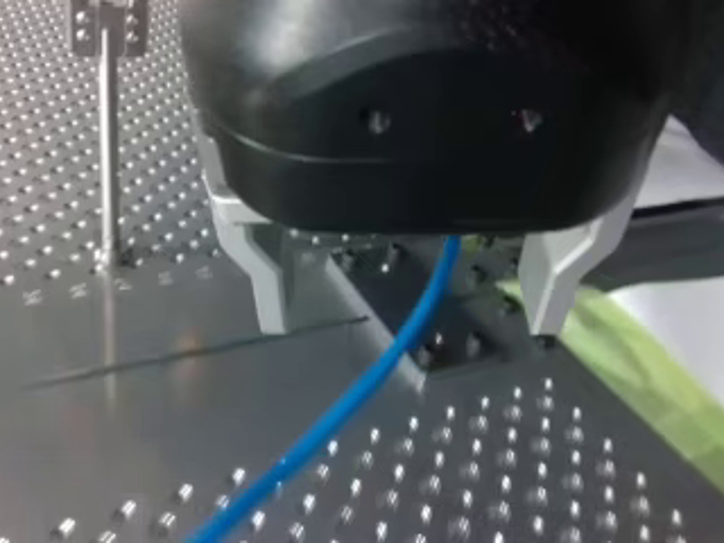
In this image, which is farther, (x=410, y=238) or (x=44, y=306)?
(x=410, y=238)

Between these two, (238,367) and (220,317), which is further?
(220,317)

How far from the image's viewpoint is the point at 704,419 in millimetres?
334

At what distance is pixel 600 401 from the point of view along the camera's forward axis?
331mm

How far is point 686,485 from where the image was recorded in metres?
0.30

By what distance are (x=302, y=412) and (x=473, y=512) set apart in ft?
0.26

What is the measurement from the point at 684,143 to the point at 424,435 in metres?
0.52

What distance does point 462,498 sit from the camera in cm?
26.8

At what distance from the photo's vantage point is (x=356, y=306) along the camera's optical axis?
35.6 cm

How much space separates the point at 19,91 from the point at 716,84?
1.996 ft

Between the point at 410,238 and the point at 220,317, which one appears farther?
the point at 410,238

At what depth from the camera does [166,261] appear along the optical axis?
35.6 centimetres

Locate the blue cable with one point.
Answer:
(345, 408)

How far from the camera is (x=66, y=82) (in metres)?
0.51

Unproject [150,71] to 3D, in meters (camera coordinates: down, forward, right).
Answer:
(-0.159, 0.552, -0.168)

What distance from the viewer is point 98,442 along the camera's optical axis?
256 millimetres

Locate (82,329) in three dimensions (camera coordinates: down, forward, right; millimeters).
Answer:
(26, 304, -124)

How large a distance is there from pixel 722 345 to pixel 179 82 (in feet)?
1.39
